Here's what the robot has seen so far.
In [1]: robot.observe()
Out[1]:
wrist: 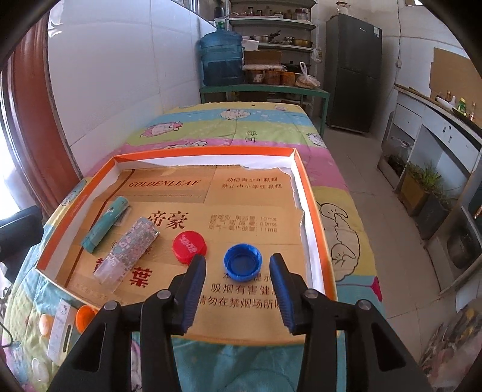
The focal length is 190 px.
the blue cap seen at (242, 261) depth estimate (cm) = 15.1
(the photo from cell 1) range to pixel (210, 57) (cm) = 83.8
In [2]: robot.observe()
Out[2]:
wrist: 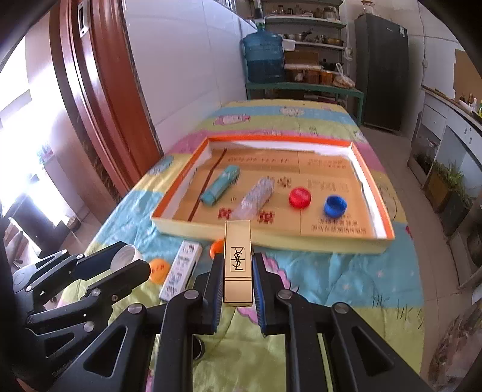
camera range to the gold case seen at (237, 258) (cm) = 11.2
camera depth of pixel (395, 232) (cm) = 18.8
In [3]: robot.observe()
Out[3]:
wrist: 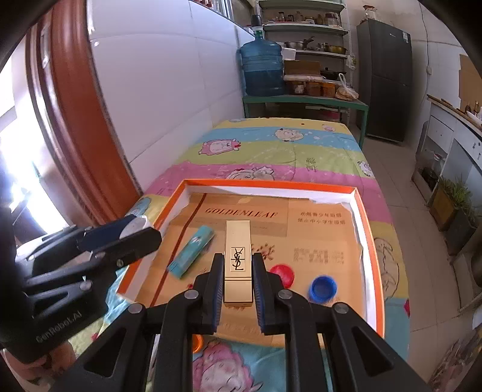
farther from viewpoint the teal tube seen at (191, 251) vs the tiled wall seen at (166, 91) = tiled wall
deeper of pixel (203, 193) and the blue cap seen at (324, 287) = pixel (203, 193)
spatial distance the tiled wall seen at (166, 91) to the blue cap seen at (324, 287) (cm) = 54.2
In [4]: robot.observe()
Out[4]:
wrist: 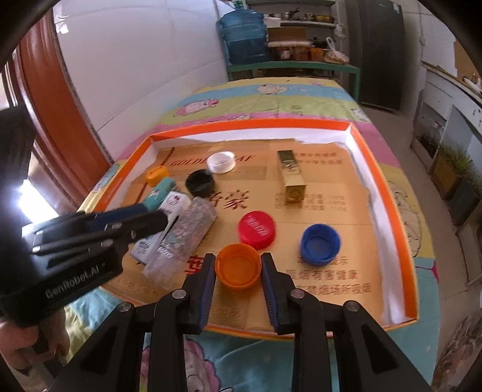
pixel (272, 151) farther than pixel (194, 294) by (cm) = 13.6
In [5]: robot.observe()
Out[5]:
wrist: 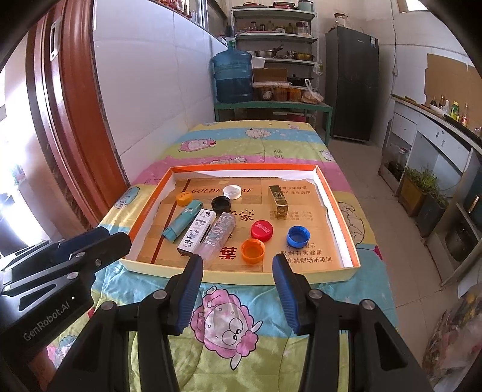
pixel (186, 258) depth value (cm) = 23.1
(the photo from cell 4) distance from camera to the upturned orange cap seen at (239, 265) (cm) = 12.0
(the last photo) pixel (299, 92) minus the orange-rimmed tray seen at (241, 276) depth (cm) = 86.0
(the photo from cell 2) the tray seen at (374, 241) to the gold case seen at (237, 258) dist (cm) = 15.4
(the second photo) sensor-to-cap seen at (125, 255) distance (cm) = 13.3
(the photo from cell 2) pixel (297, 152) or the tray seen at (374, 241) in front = tray seen at (374, 241)
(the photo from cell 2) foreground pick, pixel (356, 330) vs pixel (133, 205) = pixel (356, 330)
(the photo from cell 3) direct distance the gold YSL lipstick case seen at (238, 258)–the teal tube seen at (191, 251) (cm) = 13.3
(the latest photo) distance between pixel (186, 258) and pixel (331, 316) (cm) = 20.3
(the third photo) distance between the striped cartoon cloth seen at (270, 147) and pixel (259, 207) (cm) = 22.0
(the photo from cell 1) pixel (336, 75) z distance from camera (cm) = 136.0
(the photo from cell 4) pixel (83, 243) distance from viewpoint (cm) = 7.5
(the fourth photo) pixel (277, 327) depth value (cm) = 6.5
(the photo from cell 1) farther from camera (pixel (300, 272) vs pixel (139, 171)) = pixel (139, 171)
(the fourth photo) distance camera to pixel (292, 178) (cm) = 15.1
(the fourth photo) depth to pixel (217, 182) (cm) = 19.2
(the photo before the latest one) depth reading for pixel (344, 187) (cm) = 16.1
